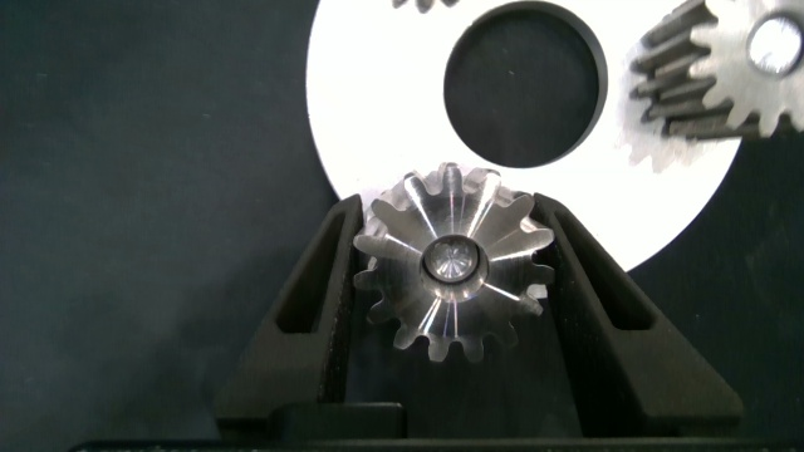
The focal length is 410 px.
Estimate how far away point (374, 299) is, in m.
0.145
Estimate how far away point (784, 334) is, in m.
0.138
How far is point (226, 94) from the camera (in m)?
0.139
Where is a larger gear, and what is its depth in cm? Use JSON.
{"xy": [450, 237], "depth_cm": 9.7}
